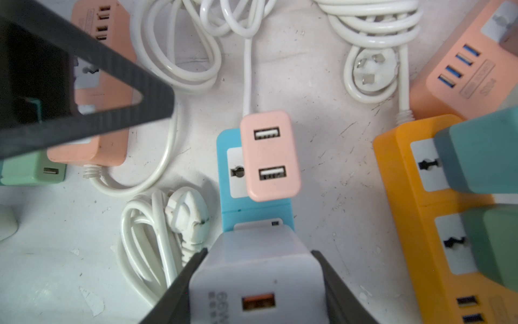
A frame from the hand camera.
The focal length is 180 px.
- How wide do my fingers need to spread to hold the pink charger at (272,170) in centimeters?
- 2.6 centimeters
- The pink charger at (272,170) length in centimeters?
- 4.2 centimeters
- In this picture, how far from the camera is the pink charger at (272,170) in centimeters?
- 8.9 centimeters
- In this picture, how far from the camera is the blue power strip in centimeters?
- 12.5 centimeters
